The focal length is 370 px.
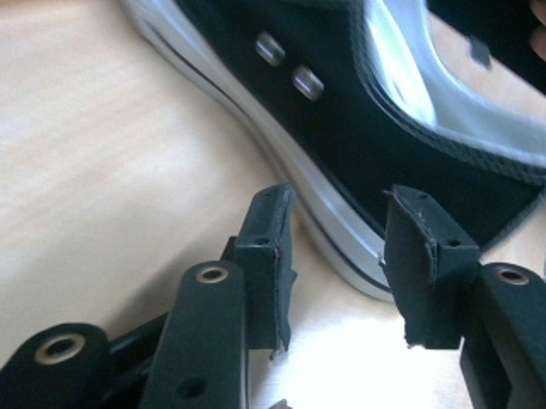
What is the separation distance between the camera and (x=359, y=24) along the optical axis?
125mm

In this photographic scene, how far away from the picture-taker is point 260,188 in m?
0.157

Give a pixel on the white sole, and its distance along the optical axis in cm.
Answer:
[319, 205], 14.6 cm

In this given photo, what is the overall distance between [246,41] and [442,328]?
123mm

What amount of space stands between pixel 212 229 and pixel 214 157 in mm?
35

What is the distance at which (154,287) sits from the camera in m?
0.121

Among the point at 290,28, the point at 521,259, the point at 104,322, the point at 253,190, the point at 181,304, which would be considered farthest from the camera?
the point at 521,259

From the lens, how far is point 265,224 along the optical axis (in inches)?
3.29

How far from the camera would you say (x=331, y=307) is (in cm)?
13.6

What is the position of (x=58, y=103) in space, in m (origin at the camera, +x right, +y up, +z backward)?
(-0.083, 0.040, -0.151)

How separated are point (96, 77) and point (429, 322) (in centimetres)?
16.1

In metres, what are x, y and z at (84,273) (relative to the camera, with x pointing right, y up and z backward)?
(-0.057, -0.021, -0.117)

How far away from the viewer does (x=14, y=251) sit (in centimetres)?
11.5

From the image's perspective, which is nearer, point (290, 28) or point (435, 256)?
point (435, 256)

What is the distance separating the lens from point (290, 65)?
138mm

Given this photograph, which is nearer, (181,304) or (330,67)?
(181,304)

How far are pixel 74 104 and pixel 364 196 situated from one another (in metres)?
0.119

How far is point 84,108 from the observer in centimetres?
15.3
